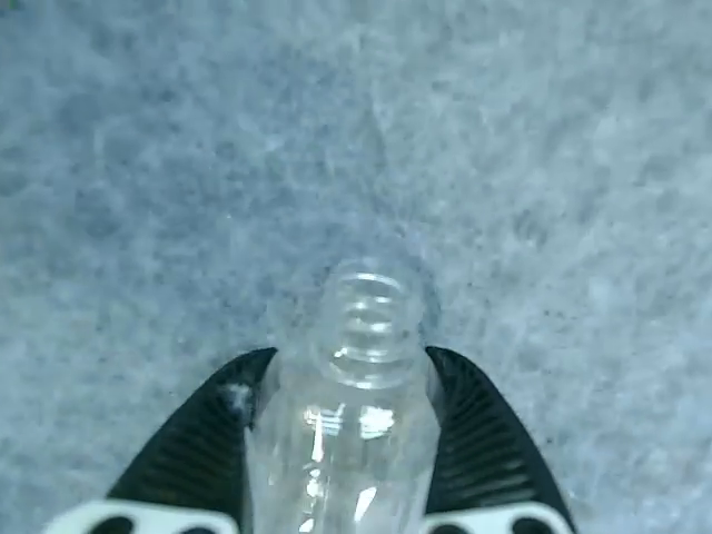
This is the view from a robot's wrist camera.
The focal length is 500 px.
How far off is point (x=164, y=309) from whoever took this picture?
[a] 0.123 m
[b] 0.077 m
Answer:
[a] 0.123 m
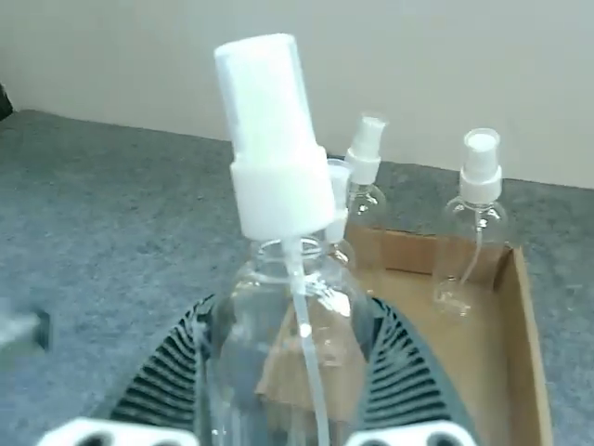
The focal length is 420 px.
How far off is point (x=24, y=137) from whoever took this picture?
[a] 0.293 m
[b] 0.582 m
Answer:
[b] 0.582 m
